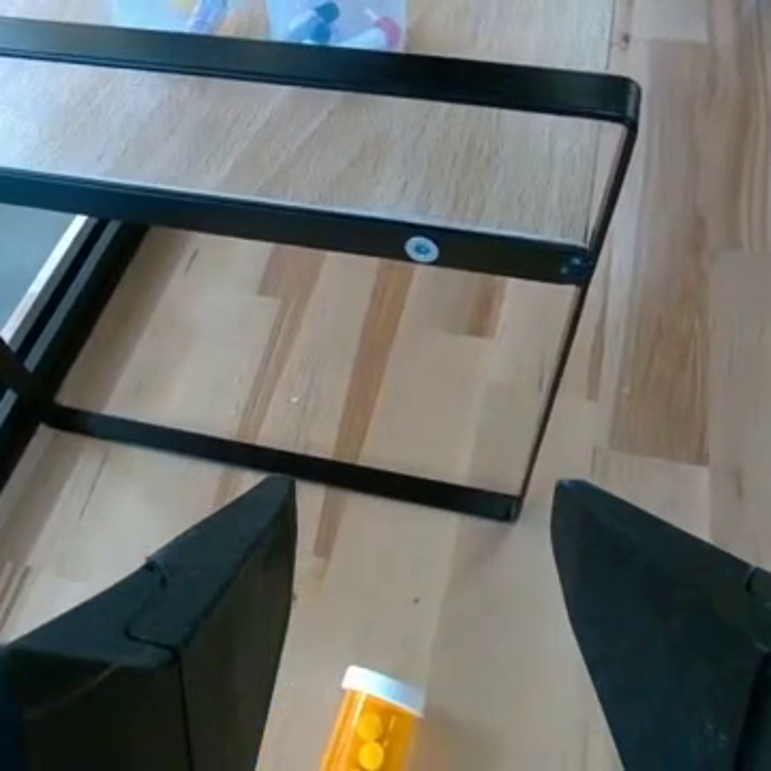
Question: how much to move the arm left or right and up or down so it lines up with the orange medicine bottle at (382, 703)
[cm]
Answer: left by 1 and down by 11

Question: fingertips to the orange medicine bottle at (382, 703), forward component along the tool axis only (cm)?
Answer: 7

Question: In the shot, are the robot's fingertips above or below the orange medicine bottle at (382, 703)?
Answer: above

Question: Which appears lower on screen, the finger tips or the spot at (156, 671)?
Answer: the spot at (156, 671)

